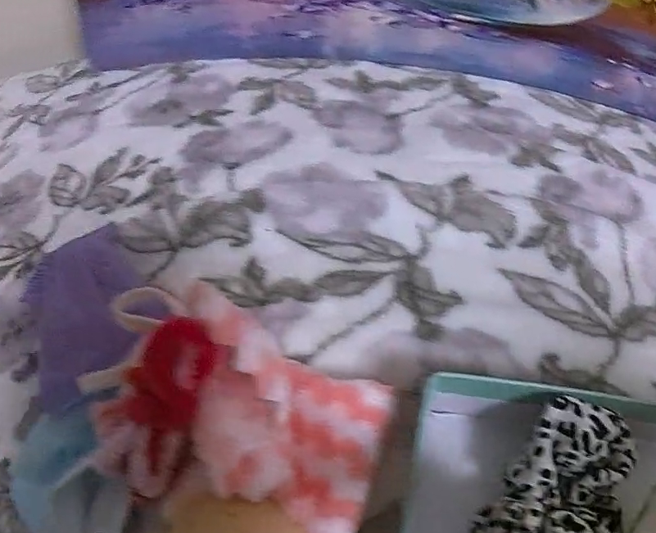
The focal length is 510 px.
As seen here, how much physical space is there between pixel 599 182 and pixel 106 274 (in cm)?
26.8

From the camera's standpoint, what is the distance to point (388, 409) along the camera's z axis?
17.8 cm

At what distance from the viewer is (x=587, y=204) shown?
26.2 centimetres

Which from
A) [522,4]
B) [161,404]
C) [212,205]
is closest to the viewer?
[161,404]

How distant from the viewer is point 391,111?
315 millimetres

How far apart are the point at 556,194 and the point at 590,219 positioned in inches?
1.01

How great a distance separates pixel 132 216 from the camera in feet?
0.87

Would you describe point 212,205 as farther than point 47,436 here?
Yes

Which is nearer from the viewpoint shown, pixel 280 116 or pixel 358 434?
pixel 358 434

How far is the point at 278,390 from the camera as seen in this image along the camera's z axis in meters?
0.14

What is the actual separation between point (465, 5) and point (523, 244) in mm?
189

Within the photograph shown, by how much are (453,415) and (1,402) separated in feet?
0.69

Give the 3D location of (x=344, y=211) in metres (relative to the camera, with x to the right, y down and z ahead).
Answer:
(0.008, -0.027, 0.247)

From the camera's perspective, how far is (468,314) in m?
0.22

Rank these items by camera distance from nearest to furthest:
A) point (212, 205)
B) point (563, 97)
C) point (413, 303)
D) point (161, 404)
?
1. point (161, 404)
2. point (413, 303)
3. point (212, 205)
4. point (563, 97)

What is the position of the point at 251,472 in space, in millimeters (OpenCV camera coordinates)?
(-23, 59, 137)

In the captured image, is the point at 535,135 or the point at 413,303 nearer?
the point at 413,303

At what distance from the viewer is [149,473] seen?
5.45 inches

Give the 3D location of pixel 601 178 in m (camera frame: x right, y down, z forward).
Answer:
(0.162, -0.062, 0.271)

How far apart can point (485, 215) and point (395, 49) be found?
173 mm

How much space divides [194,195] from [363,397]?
0.16 m

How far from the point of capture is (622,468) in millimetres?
146

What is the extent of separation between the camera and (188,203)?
0.25 meters
